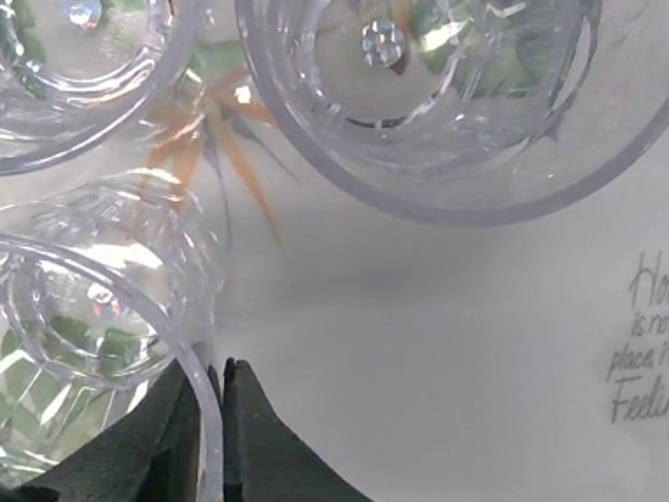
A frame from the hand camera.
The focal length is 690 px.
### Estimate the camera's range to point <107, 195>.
Point <107, 195> sits about 20.3 centimeters away.

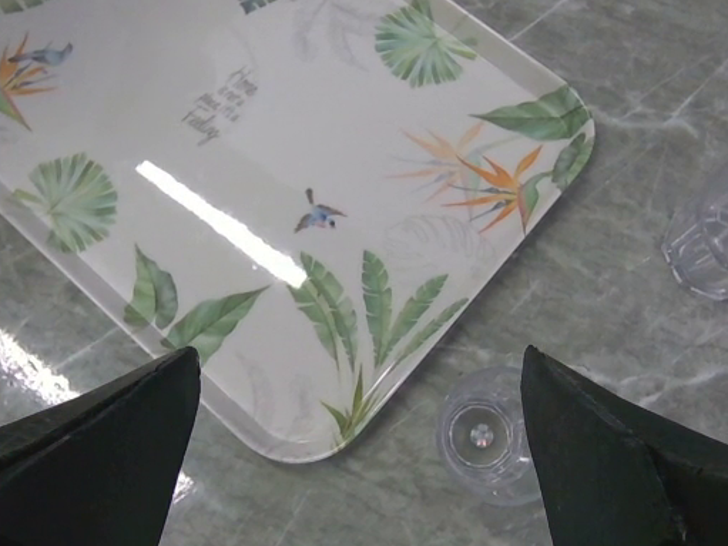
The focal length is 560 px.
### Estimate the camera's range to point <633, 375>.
Point <633, 375> sits about 33.5 centimeters away.

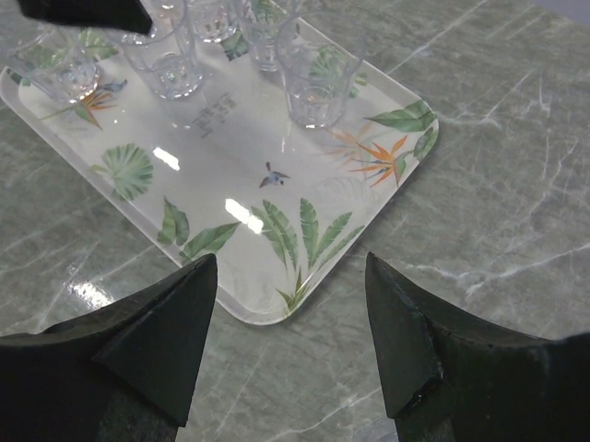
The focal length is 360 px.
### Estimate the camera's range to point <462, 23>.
Point <462, 23> sits about 45.9 centimeters away.

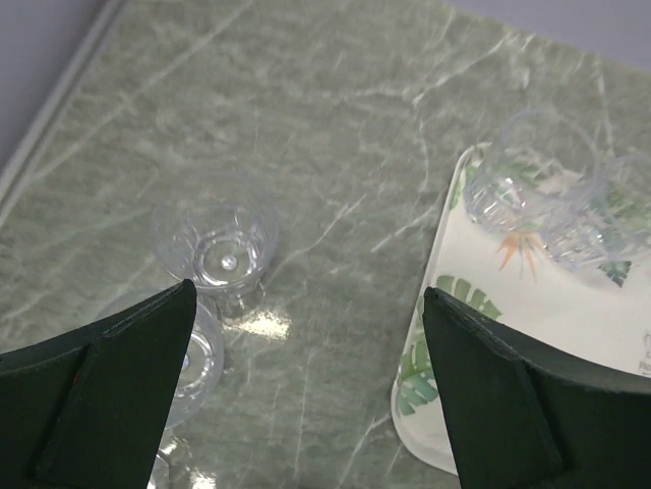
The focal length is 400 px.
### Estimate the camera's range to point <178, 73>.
Point <178, 73> sits about 39.8 centimeters away.

